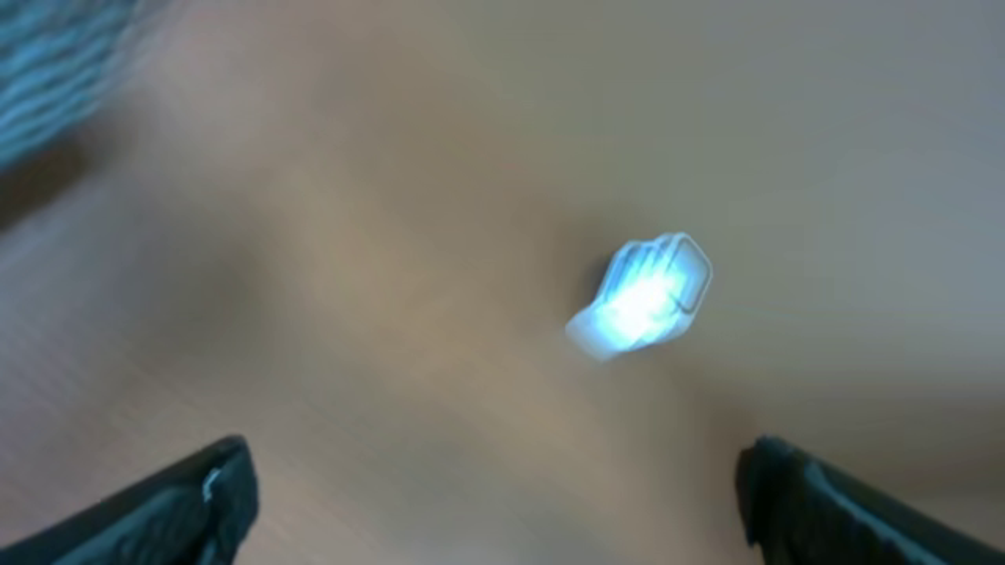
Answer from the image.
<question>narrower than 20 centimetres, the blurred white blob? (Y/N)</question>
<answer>Y.</answer>
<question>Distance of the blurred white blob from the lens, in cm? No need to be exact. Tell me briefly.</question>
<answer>62 centimetres.</answer>
